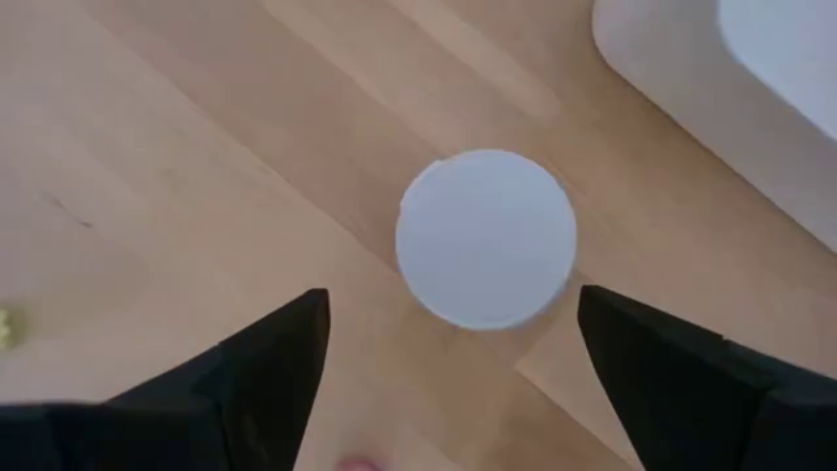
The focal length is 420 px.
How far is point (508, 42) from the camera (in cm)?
16.4
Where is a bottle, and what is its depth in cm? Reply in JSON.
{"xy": [484, 236], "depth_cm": 10.4}
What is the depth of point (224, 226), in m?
0.18
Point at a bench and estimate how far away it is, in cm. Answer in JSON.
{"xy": [198, 172], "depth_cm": 17.9}
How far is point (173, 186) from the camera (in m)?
0.18
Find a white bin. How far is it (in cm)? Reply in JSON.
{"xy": [733, 92], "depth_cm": 11.7}
